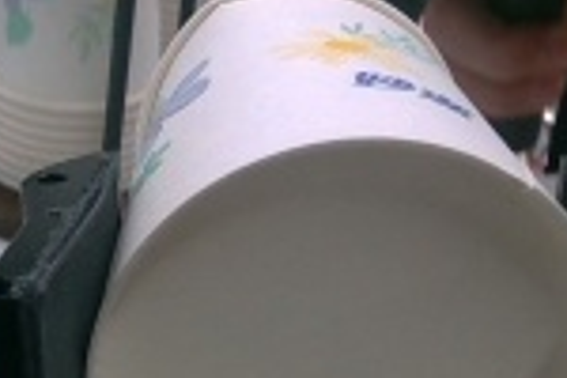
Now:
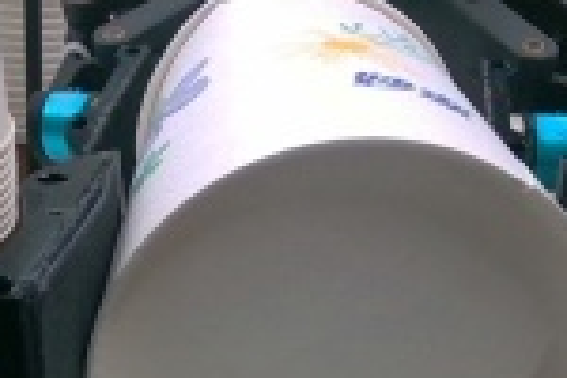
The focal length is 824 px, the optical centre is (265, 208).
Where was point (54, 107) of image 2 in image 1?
hidden
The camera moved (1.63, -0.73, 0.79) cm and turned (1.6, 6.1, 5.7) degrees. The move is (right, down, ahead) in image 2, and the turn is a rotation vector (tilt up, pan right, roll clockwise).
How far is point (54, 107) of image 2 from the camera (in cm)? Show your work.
In image 1: hidden, so can't triangulate
Estimated depth ≈ 17.0 cm
